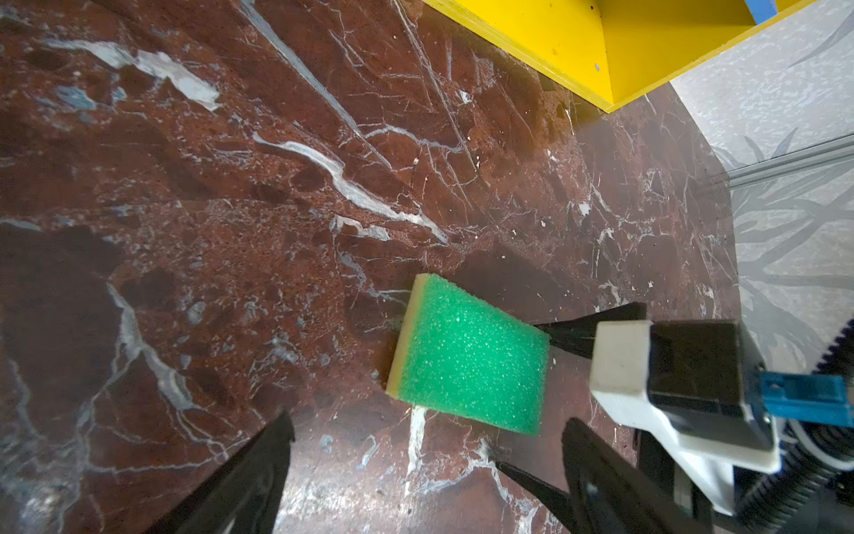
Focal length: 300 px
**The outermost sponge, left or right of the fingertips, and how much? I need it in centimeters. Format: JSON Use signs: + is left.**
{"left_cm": -2.9}

